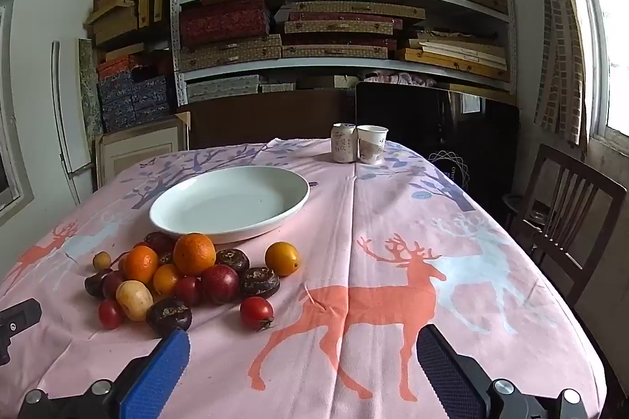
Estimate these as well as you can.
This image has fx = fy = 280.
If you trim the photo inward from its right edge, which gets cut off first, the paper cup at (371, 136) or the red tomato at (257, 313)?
the paper cup
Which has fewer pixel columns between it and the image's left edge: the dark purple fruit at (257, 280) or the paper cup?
the dark purple fruit
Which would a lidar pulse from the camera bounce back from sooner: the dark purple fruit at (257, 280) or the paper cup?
the dark purple fruit
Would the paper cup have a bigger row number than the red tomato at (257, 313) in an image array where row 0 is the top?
no
